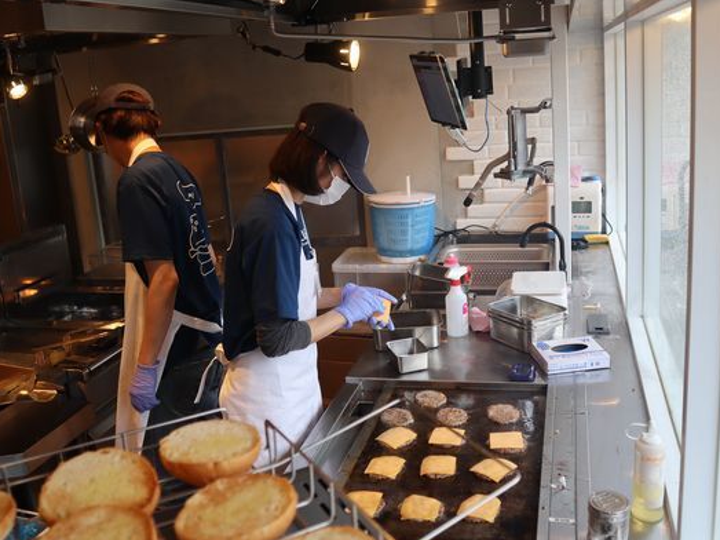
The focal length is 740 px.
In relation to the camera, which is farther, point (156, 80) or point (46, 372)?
point (156, 80)

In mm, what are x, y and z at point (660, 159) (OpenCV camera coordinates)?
(1114, -412, 2777)

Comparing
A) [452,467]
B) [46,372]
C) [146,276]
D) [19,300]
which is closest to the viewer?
[452,467]

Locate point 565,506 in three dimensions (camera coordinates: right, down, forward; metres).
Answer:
(0.41, 0.48, 1.51)

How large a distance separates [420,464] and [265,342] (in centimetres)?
48

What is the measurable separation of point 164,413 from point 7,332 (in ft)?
5.27

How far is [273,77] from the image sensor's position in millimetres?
4144

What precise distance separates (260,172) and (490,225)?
4.54ft

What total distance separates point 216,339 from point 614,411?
1.38 metres

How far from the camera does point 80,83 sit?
446 centimetres

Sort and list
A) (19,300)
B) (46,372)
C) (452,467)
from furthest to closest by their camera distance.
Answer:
(19,300) → (46,372) → (452,467)

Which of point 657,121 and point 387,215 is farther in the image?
point 387,215

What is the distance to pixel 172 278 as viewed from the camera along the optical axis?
2425 millimetres

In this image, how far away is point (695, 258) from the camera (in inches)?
49.1

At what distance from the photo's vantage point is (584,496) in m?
1.54

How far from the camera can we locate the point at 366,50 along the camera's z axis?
3.96 meters

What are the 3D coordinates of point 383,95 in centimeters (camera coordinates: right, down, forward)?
(13, -94, 399)

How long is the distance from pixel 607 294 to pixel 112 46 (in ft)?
7.50

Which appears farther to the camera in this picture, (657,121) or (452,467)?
(657,121)

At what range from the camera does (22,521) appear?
1170 millimetres

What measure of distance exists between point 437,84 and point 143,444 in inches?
62.4

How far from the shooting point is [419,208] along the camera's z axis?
3529 mm

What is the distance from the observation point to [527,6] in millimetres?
2467
